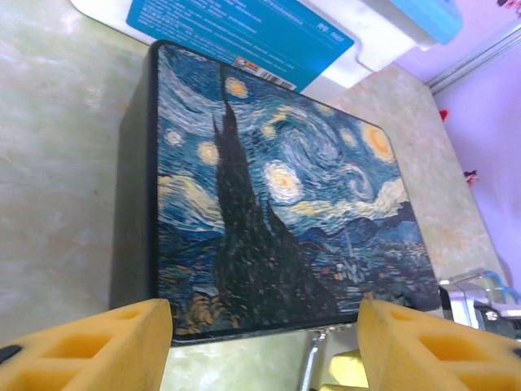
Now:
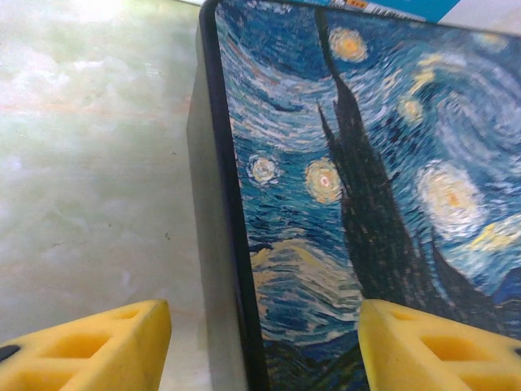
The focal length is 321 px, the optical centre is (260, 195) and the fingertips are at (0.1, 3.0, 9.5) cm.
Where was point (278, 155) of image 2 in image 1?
[183, 132]
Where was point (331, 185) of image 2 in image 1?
[212, 156]
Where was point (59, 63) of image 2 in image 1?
[23, 54]
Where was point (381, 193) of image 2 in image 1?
[241, 168]
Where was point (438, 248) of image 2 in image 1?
[270, 204]
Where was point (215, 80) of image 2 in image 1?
[153, 84]
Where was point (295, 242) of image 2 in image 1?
[186, 178]
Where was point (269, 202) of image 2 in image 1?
[174, 154]
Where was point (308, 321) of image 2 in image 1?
[186, 218]
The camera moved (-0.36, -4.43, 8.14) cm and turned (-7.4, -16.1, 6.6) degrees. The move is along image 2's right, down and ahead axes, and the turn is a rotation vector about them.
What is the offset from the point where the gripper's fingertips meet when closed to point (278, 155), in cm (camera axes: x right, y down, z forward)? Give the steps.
Match in image 1: (183, 132)
Lens distortion: small
Without the rotation = (183, 132) rotated by (7.4, 16.1, -6.6) degrees = (264, 94)
Parallax in y = 94 - 155 = -61 px
Pixels from centre = 94 - 195 = -101 px
Depth = (focal length · move down - pixels from centre · move ahead) / parallax = (321 · (-4.43) - (-101) · 8.14) / (-61) = (-1422.03 - (-822.14)) / (-61) = -599.89 / (-61) = 9.8 cm
Right of the camera = (x - centre x) · depth / focal length = (278 - 260) · 9.8 / 321 = 0.5 cm
Down from the camera = (y - centre y) · depth / focal length = (155 - 195) · 9.8 / 321 = -1.2 cm
From the fingertips = (right, down, depth) - fingertips = (0.5, -1.2, 9.8) - (0.1, 3.0, 9.5) = (0.4, -4.2, 0.3) cm
Between the fingers? no
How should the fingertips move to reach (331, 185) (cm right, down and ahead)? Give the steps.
Match in image 1: (212, 156)
Lens distortion: small
Without the rotation = (212, 156) rotated by (7.4, 16.1, -6.6) degrees = (296, 114)
Parallax in y = 114 - 185 = -71 px
Pixels from centre = 114 - 195 = -81 px
Depth = (focal length · move down - pixels from centre · move ahead) / parallax = (321 · (-4.43) - (-81) · 8.14) / (-71) = (-1422.03 - (-659.34)) / (-71) = -762.69 / (-71) = 10.7 cm
Right of the camera = (x - centre x) · depth / focal length = (331 - 260) · 10.7 / 321 = 2.4 cm
Down from the camera = (y - centre y) · depth / focal length = (185 - 195) · 10.7 / 321 = -0.3 cm
From the fingertips = (right, down, depth) - fingertips = (2.4, -0.3, 10.7) - (0.1, 3.0, 9.5) = (2.3, -3.3, 1.2) cm
Between the fingers? no
